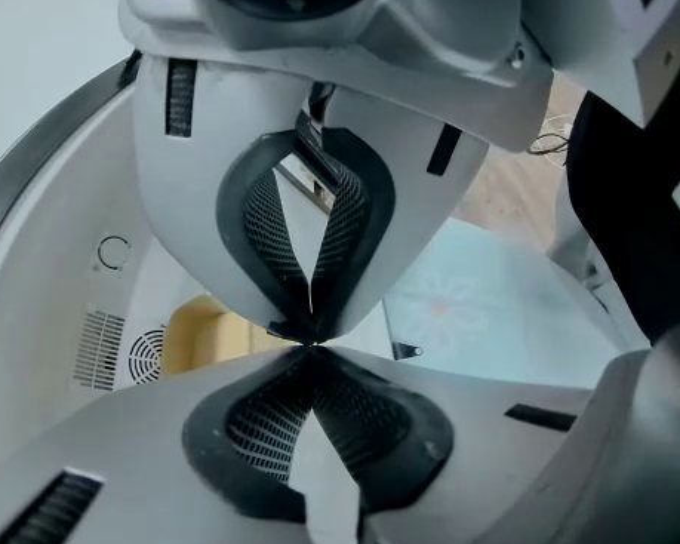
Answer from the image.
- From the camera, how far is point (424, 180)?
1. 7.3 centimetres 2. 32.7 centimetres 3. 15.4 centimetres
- 1.
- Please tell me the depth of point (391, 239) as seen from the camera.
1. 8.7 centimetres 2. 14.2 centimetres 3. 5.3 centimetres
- 1.
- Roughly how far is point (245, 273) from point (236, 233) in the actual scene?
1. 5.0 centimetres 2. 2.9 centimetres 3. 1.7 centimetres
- 3.
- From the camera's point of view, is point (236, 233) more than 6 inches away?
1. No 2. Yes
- 1.
